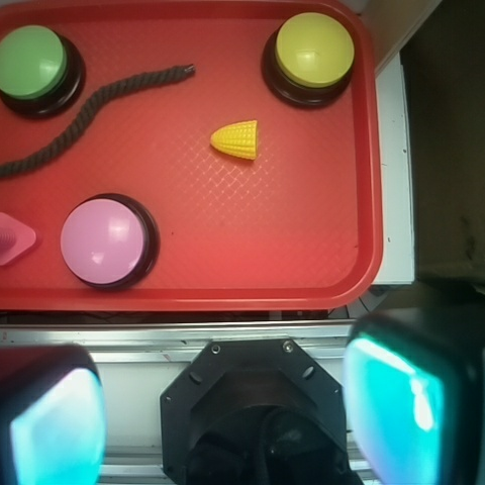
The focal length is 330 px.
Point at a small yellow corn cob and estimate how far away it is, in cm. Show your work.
Location: (236, 139)
Endpoints: (210, 140), (257, 140)
Size in pixels = 257 - 210 = 47 px
True size ≈ 4.3 cm
Depth = focal length · true size / size in pixels = 330 · 4.3 / 47 = 30.2 cm
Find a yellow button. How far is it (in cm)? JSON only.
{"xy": [314, 53], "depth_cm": 28.3}
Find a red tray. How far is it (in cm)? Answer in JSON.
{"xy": [322, 254], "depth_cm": 30.9}
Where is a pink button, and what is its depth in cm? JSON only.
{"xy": [107, 241], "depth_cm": 26.8}
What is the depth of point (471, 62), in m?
0.271
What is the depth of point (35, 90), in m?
0.277
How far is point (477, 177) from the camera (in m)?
0.285
